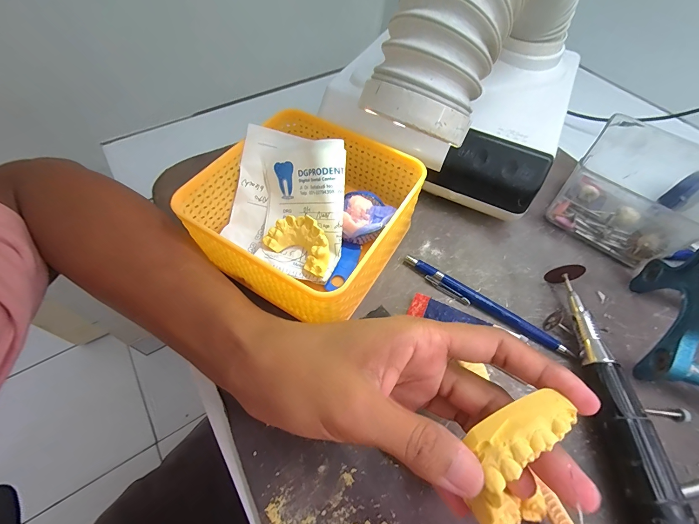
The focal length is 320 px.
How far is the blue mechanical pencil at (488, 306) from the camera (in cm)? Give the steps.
Edges: (403, 260), (574, 357)
Actual size across the line of sight ≈ 14.6 cm
Apparent size = sqrt((574 - 403)^2 + (357 - 260)^2) = 197 px
Depth = focal length * actual size / apparent size = 320 * 14.6 / 197 = 23.7 cm
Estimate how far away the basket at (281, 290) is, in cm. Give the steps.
Edges: (181, 186), (363, 300)
Actual size across the line of sight ≈ 16.1 cm
Apparent size = sqrt((363 - 181)^2 + (300 - 186)^2) = 215 px
Depth = focal length * actual size / apparent size = 320 * 16.1 / 215 = 24.0 cm
